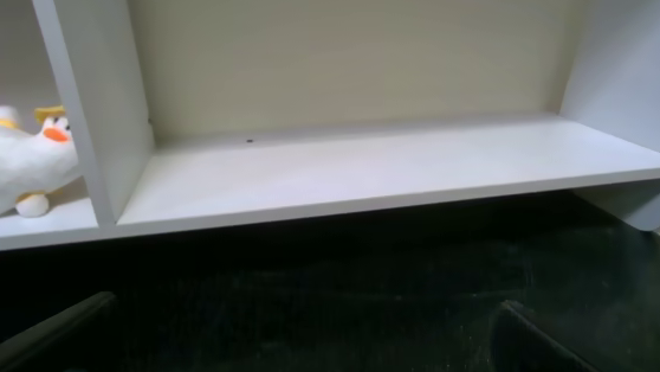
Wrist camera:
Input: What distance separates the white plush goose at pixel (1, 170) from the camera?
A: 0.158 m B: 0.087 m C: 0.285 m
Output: C
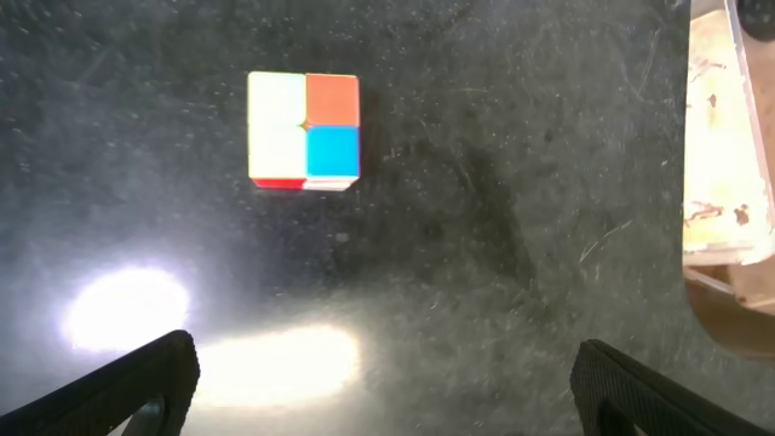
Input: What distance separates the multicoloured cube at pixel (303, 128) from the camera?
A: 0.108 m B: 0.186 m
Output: B
